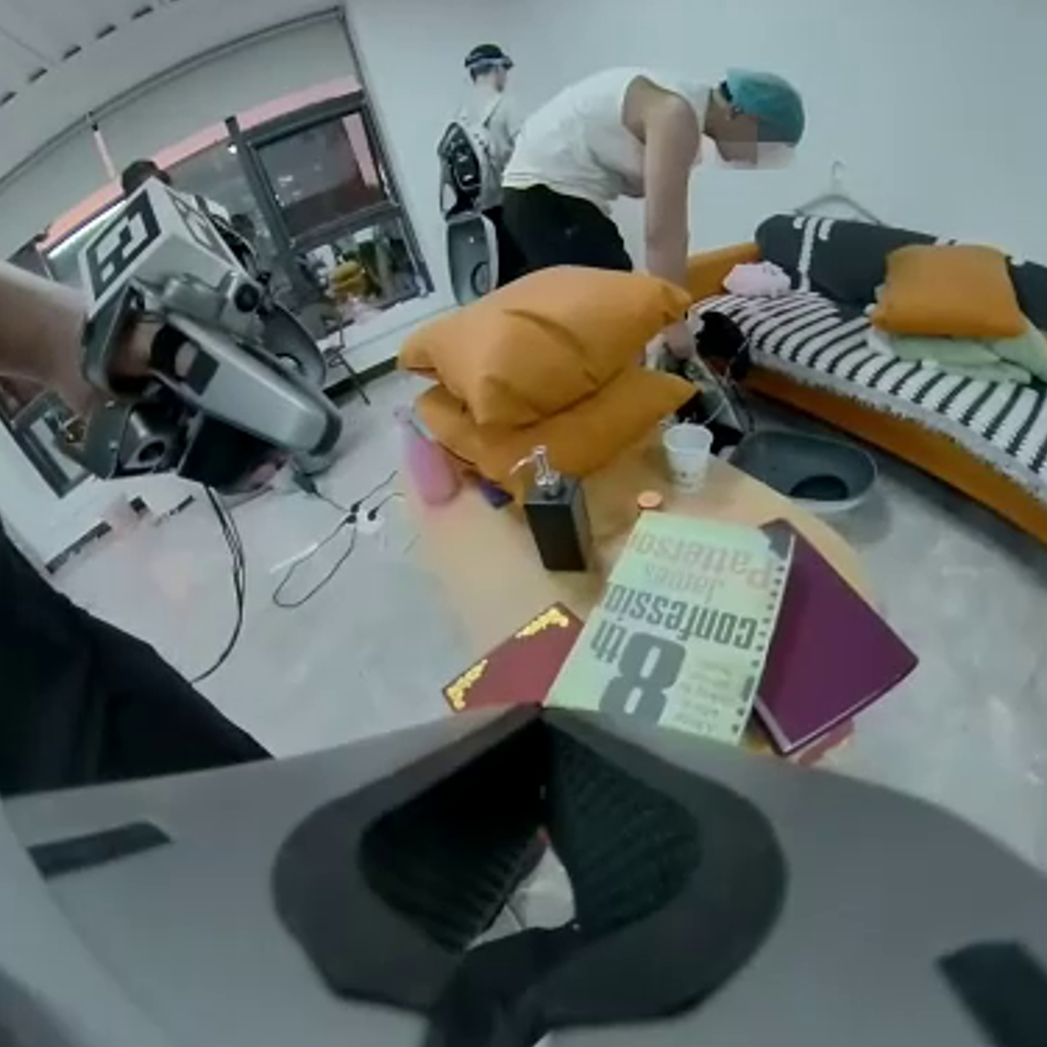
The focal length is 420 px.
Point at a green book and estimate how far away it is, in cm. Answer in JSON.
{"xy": [672, 644], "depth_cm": 36.7}
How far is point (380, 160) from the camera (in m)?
2.350
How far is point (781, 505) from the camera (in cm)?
58.7
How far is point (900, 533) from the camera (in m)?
0.994
